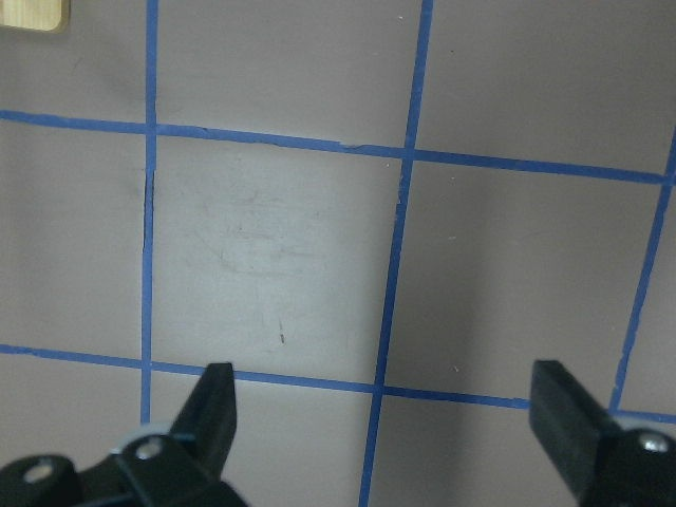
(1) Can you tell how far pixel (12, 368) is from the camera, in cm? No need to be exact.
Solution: 49 cm
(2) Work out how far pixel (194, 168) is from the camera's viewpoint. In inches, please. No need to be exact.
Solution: 18 in
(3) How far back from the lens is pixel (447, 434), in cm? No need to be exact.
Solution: 49 cm
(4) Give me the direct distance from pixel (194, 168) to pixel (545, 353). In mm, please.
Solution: 380 mm
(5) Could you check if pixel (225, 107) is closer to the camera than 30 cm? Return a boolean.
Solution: false
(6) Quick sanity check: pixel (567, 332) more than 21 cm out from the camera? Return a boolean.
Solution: true
